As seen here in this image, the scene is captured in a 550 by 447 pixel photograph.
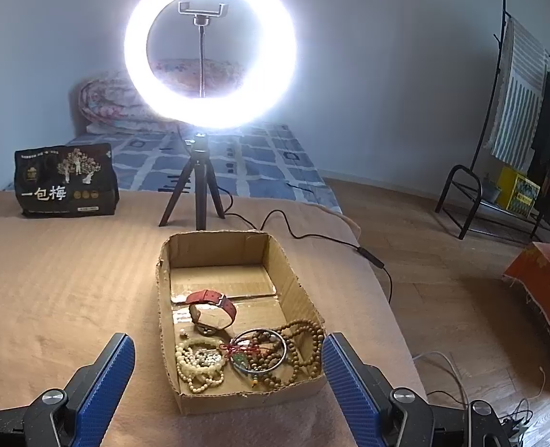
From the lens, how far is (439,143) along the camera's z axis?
181.2cm

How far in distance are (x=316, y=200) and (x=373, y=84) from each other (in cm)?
123.4

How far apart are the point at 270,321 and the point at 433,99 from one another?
6.304 feet

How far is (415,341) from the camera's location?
2.701 feet

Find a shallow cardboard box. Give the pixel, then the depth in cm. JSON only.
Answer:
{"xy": [285, 270], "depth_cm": 41.3}

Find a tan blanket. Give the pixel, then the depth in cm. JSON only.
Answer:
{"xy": [33, 294], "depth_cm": 32.9}

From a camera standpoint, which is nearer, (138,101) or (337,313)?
(337,313)

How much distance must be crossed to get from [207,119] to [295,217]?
1.001 ft

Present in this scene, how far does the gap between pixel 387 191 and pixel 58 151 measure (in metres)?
1.89

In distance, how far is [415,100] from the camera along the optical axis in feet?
5.42

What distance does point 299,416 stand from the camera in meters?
0.28

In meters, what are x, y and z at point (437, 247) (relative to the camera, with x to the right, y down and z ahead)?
(0.864, 0.099, 1.393)

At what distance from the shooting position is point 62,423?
51 mm

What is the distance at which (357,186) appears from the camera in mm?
1866

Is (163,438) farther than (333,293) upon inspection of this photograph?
No

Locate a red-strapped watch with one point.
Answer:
(212, 306)

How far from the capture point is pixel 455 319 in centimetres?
94.3

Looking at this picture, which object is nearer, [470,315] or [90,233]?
[90,233]

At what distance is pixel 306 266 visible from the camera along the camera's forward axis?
519mm

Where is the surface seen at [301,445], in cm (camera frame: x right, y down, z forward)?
(3.8, 22.9, 24.7)

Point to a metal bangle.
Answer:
(263, 352)
